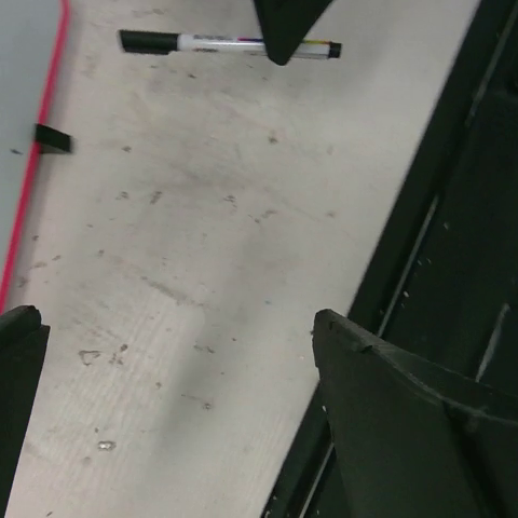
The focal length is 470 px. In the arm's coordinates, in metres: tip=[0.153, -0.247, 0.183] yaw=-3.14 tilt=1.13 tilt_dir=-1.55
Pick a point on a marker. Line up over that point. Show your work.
Marker: at (141, 42)
Spot straight below the gripper: (197, 351)
Gap right in the image ≈ -0.033 m
Gap up in the image ≈ 0.184 m
Image right, in the arm's axes = (cos(yaw), sin(yaw)) = (cos(-3.14), sin(-3.14)) = (-1.000, -0.002)
Image up, in the arm's axes = (-sin(yaw), cos(yaw)) = (0.002, -1.000)
Move = gap right × image right + gap up × image up = -0.033 × (-1.000, -0.002) + 0.184 × (0.002, -1.000) = (0.033, -0.184) m
Target = tip + move = (0.153, -0.247) + (0.033, -0.184) = (0.186, -0.431) m
Length of the move = √(0.033² + (-0.184)²) = 0.187 m
Lined up before the move (within 0.02 m)? 0.187 ≥ 0.02, so no
